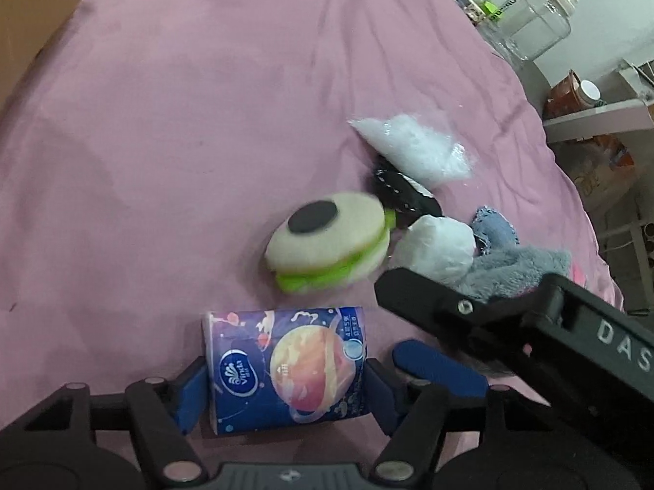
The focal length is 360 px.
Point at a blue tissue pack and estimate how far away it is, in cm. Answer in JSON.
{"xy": [282, 367], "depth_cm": 13.6}
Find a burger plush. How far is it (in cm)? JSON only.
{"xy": [331, 241], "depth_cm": 15.3}
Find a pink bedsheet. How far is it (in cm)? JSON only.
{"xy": [171, 149], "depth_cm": 16.4}
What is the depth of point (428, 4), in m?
0.32
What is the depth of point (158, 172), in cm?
15.9
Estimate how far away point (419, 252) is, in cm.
18.2
